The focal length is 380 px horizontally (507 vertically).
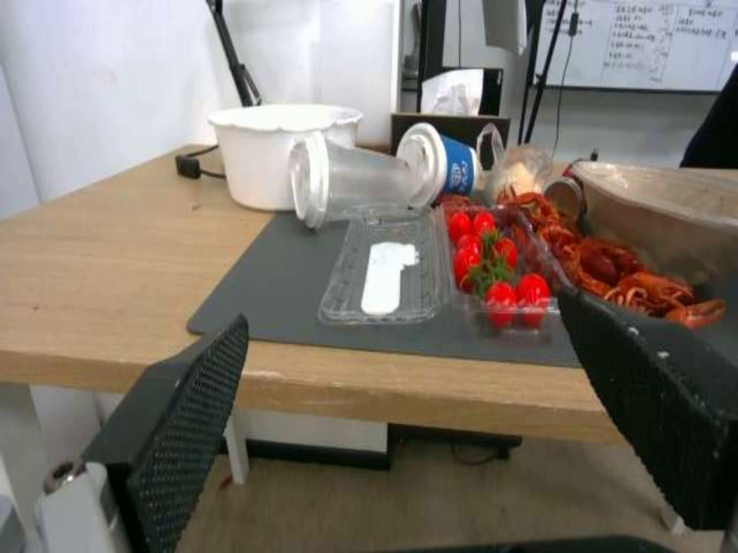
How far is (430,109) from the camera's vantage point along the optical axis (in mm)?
755

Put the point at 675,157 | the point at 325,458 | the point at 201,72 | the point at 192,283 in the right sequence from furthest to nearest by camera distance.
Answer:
the point at 675,157
the point at 325,458
the point at 201,72
the point at 192,283

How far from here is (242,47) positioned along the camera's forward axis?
798 millimetres

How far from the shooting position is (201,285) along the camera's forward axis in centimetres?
35.3

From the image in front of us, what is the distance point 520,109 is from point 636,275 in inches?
104.87

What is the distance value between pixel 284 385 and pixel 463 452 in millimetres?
1085

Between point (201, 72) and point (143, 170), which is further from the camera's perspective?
point (201, 72)

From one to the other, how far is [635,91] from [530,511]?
2.367 metres

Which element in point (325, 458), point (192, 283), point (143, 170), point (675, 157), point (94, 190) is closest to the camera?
point (192, 283)

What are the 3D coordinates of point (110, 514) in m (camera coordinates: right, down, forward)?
(-0.046, 0.030, 0.065)

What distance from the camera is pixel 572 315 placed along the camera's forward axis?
0.114m

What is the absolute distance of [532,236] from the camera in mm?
380

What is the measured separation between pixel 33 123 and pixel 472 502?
4.469 feet

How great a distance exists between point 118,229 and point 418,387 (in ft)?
1.367

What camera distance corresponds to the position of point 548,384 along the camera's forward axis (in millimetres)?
255

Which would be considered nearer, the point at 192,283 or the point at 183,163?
the point at 192,283

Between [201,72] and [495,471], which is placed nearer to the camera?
[201,72]

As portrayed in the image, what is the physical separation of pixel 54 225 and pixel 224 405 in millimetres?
517

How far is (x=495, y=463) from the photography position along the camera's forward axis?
118.9cm

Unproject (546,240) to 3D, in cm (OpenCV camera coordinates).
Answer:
(18.1, -3.5, 38.9)

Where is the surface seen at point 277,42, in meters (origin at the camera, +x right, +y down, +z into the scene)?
(-0.202, -0.386, 0.788)

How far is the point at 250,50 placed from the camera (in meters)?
0.798

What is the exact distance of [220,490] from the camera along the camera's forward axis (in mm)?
1078
